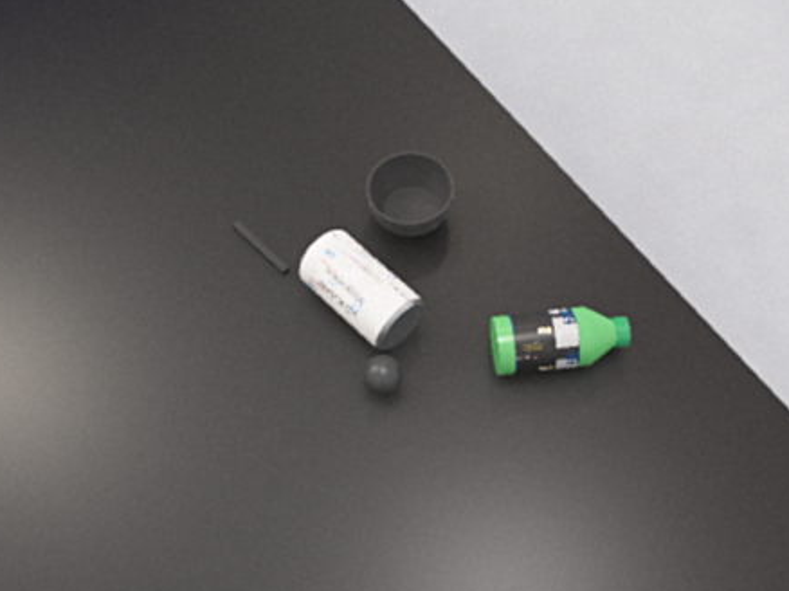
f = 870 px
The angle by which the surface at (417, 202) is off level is 0°.
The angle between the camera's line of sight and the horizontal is 61°.
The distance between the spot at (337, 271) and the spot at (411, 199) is 15.3 cm.
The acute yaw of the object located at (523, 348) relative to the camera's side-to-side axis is 6°.
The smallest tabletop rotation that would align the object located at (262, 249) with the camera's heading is 39°.
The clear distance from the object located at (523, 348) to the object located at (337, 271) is 7.0 cm.
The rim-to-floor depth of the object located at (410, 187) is 4.1 cm.
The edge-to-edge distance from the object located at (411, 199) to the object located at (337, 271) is 3.7 cm.
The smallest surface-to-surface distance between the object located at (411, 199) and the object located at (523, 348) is 12.4 cm.
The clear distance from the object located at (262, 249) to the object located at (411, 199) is 10.7 cm.
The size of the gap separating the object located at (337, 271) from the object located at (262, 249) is 2.7 cm.
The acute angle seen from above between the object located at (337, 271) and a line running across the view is 46°.
